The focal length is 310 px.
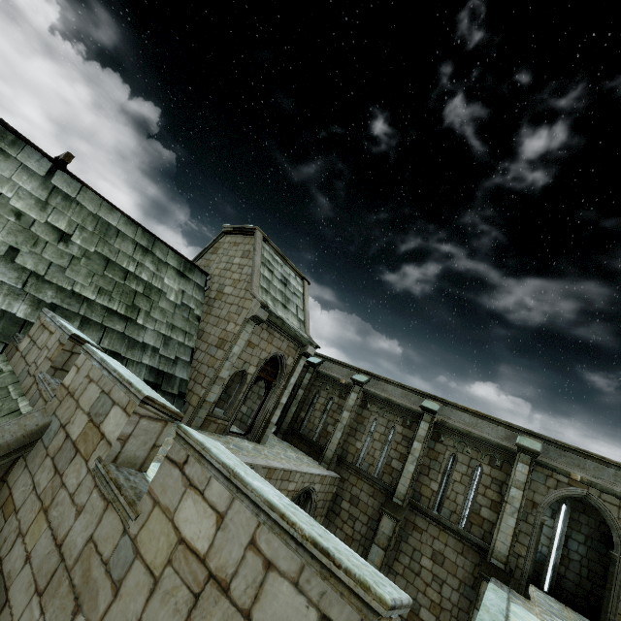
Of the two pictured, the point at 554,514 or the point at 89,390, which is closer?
the point at 89,390

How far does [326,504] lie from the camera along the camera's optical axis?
566 inches

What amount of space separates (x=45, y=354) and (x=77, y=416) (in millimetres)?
2465

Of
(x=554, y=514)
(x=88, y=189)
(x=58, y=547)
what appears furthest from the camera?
(x=554, y=514)

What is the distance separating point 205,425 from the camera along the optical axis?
11.0 meters

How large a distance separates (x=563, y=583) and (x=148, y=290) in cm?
1927

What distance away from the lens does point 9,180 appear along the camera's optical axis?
827cm

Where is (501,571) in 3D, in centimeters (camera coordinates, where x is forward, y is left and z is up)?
(1049, -644, -884)

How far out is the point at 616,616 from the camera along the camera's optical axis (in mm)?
9055

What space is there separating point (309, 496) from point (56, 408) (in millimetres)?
11459

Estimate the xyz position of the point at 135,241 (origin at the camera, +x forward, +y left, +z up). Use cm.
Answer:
(1126, 635, 252)

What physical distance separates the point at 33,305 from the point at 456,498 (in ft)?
51.4

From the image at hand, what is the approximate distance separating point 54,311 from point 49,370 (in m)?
3.56

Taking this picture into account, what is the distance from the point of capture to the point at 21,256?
802 centimetres

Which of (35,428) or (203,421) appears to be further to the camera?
(203,421)

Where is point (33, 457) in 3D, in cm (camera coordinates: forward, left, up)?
(441, 393, -209)

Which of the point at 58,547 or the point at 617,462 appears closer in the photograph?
the point at 58,547

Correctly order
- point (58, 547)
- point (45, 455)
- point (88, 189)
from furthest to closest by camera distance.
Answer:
point (88, 189) > point (45, 455) > point (58, 547)

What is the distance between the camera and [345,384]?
16.8 metres

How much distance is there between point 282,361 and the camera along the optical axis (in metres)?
13.5

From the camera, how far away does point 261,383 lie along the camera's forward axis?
1501cm

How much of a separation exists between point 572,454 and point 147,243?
17.5 metres

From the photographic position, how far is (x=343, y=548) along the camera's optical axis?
2.33 metres
